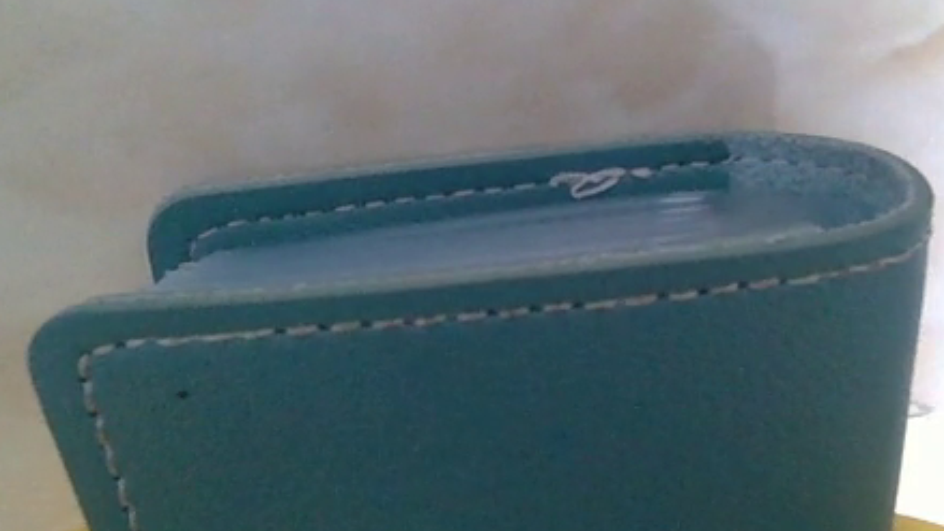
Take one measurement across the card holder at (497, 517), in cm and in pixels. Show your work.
Real size ≈ 6.9 cm
Edge pixels: (56, 442), (902, 442)
Apparent size = 902 − 56 = 846 px
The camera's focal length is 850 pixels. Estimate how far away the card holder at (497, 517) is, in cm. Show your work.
Depth = focal length × real size / apparent size = 850 × 6.9 / 846 = 6.9 cm
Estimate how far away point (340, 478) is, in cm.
6.6
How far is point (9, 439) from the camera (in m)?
0.088
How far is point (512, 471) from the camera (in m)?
0.067
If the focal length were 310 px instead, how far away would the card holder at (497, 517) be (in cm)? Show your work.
Depth = focal length × real size / apparent size = 310 × 6.9 / 846 = 2.5 cm
